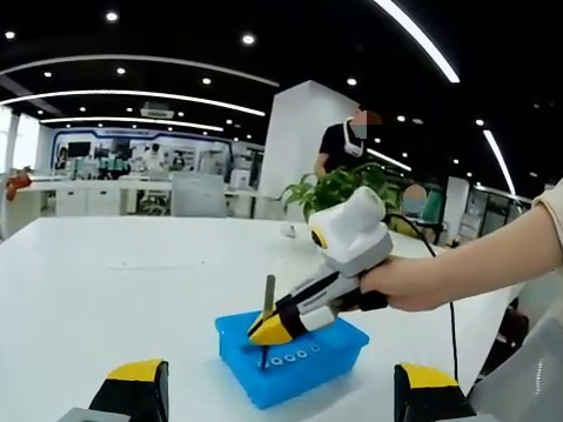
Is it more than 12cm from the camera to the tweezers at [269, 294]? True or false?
True

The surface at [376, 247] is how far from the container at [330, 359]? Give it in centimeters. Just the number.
13.6

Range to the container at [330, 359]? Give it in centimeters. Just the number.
23.8

